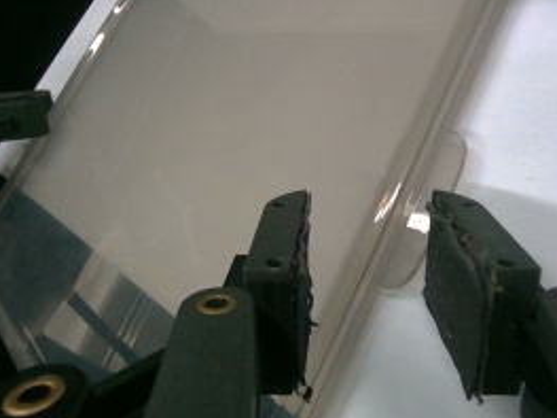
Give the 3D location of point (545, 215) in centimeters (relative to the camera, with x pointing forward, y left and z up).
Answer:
(9.5, -5.8, -0.1)

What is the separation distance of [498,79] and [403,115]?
0.088 feet

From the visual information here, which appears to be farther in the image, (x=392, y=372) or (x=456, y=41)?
(x=456, y=41)

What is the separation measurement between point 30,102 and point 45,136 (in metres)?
0.03

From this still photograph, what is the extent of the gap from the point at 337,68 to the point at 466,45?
0.05 m

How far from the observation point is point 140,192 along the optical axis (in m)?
0.22

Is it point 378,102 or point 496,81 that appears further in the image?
point 378,102

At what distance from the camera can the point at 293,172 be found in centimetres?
15.7

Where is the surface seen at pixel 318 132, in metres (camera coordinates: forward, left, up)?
(0.159, -0.014, 0.026)

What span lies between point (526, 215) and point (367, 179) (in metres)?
0.04

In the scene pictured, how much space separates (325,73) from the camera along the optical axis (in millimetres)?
170

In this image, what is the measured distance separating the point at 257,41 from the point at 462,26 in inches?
4.12

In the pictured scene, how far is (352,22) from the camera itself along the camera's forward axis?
0.17 meters

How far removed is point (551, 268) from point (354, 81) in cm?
9.1

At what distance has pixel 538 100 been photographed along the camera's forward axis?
0.348 feet

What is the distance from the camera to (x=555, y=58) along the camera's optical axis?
0.352ft

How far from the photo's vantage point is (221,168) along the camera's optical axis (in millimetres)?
188

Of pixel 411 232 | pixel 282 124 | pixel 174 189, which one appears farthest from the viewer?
pixel 174 189

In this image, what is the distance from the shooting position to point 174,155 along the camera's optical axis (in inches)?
8.47

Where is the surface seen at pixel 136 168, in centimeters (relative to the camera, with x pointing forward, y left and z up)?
(23.5, 6.9, 2.0)

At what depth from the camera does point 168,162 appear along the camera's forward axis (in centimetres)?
21.6

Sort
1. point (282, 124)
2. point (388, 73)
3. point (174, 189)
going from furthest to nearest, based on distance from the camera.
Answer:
1. point (174, 189)
2. point (282, 124)
3. point (388, 73)
